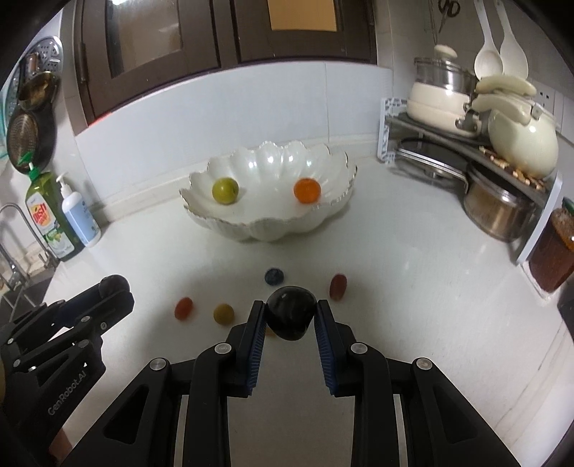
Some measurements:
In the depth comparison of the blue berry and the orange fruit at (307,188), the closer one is the blue berry.
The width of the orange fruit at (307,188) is 0.04m.
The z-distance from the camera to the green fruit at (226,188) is 0.36m.
